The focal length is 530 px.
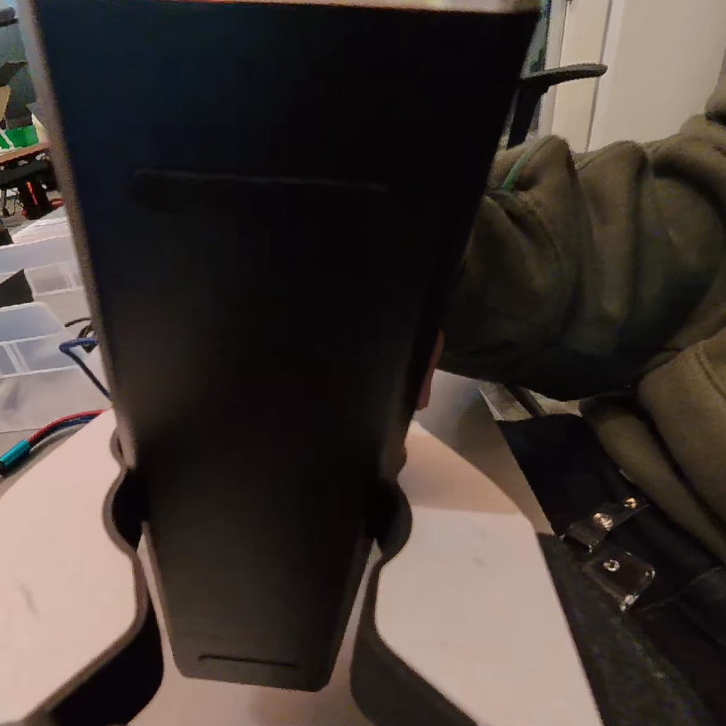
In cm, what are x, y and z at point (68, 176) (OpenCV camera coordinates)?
(-3.4, -2.1, 5.9)

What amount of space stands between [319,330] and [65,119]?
3.7cm

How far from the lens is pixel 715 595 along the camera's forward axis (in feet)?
0.78

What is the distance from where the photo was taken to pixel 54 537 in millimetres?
75

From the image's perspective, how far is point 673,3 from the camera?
3.74 meters

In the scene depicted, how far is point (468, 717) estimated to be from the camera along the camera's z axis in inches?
2.31

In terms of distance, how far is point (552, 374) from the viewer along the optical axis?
316 millimetres

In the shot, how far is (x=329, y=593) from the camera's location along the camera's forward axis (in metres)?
0.11

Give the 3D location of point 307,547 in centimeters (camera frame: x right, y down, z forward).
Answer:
(-1.1, 3.7, 9.9)

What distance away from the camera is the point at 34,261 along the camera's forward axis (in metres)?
0.51

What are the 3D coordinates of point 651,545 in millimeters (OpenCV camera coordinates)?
(131, 90, 267)

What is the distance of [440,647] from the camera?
67mm

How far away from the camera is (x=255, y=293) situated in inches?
2.70
